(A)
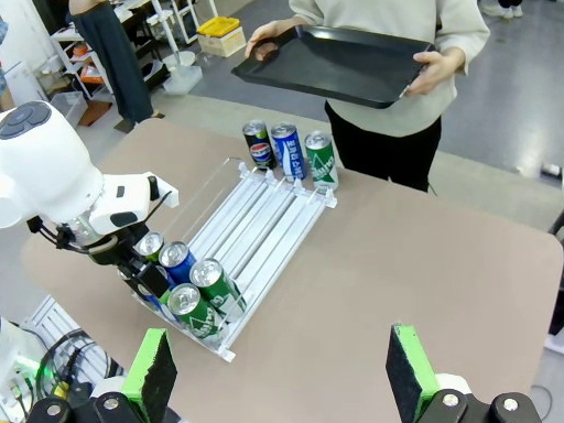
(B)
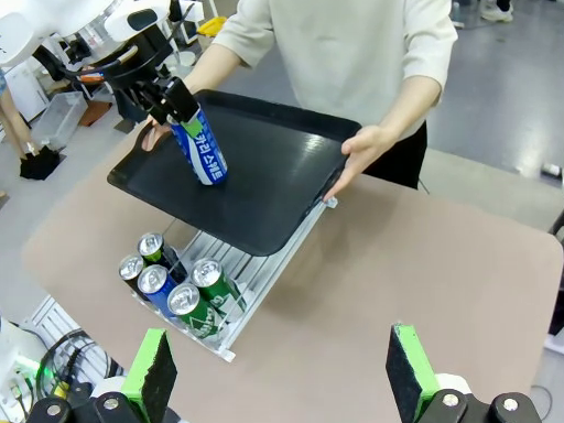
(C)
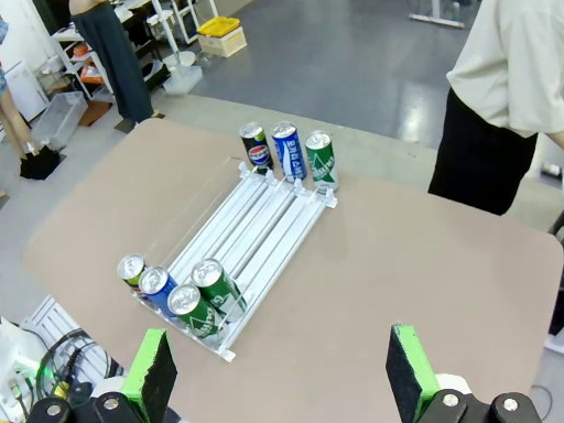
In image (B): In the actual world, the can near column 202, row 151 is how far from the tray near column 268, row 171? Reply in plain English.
A string stretched from the can near column 202, row 151 to the tray near column 268, row 171 would measure 116 mm.
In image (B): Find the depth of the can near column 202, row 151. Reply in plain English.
The camera sees the can near column 202, row 151 at a depth of 564 mm.
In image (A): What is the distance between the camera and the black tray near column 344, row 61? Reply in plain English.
The z-distance from the camera to the black tray near column 344, row 61 is 752 mm.
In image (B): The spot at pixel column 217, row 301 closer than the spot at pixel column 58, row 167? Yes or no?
Yes
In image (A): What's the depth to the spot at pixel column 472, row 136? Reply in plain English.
The distance between the lens and the spot at pixel column 472, row 136 is 2075 mm.
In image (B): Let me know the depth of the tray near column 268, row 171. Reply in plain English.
The depth of the tray near column 268, row 171 is 629 mm.
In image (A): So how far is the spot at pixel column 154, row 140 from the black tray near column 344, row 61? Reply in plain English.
A straight line from the spot at pixel column 154, row 140 to the black tray near column 344, row 61 would be 614 mm long.
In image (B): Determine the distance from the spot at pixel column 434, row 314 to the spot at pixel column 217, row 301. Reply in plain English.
The segment joining the spot at pixel column 434, row 314 and the spot at pixel column 217, row 301 has a length of 351 mm.
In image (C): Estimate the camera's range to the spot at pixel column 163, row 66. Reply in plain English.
The distance between the camera and the spot at pixel column 163, row 66 comes out to 3038 mm.
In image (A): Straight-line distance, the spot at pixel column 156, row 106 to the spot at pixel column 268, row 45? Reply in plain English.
The actual distance between the spot at pixel column 156, row 106 and the spot at pixel column 268, row 45 is close to 2396 mm.
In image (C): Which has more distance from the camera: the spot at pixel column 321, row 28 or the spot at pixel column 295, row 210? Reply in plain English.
Between the spot at pixel column 295, row 210 and the spot at pixel column 321, row 28, the greater distance from the camera belongs to the spot at pixel column 321, row 28.
